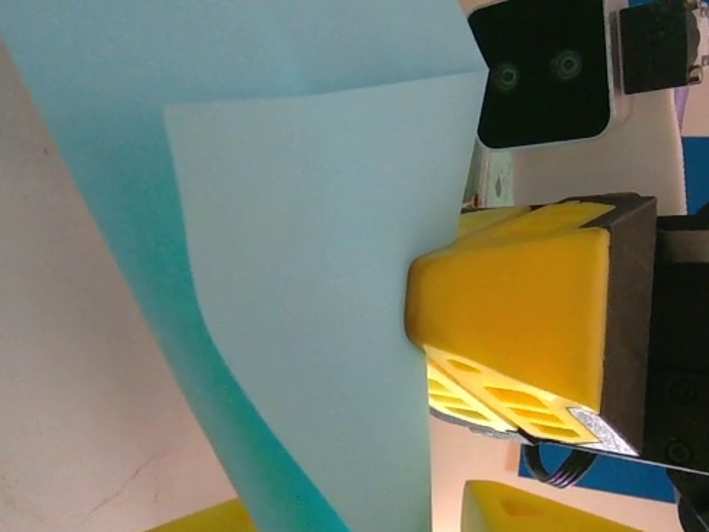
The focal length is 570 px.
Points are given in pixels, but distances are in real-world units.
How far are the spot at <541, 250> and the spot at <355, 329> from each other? 37 mm
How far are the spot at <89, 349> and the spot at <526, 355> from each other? 168 mm
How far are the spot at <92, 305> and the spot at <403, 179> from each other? 153 mm
